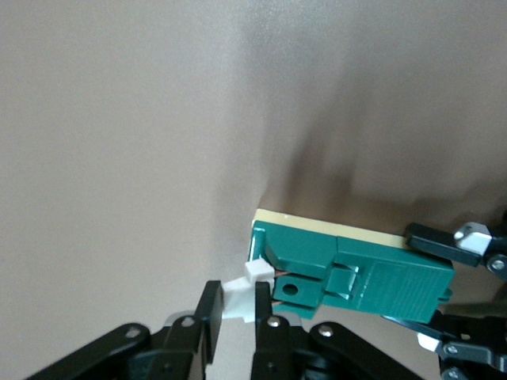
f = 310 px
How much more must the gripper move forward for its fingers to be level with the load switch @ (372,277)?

That'd be 1.5 centimetres.

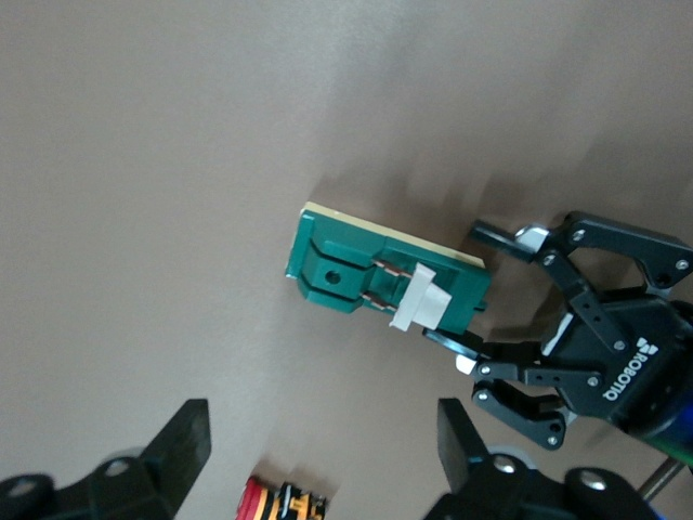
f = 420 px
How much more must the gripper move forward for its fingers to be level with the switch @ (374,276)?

That'd be 8.6 centimetres.

